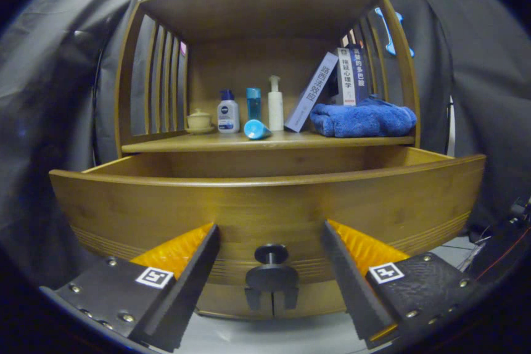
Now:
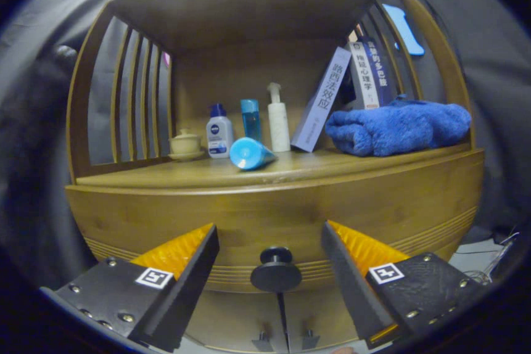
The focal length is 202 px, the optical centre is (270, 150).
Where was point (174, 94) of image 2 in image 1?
[189, 78]
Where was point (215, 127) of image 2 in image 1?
[225, 108]
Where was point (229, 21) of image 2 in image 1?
[241, 22]
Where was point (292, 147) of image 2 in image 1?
[284, 128]
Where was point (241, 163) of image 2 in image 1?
[250, 135]
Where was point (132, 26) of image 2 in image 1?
[158, 22]
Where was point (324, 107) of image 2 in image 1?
[311, 99]
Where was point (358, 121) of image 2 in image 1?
[327, 113]
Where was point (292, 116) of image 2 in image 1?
[287, 102]
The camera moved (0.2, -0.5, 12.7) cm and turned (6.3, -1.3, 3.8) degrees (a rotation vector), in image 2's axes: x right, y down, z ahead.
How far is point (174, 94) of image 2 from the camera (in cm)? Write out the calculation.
In image 1: (189, 78)
Lens distortion: too large to triangulate
Depth by eye ~ 54.4 cm
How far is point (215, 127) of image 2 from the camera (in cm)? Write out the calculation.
In image 1: (225, 108)
Lens distortion: too large to triangulate
Depth by eye ~ 45.1 cm
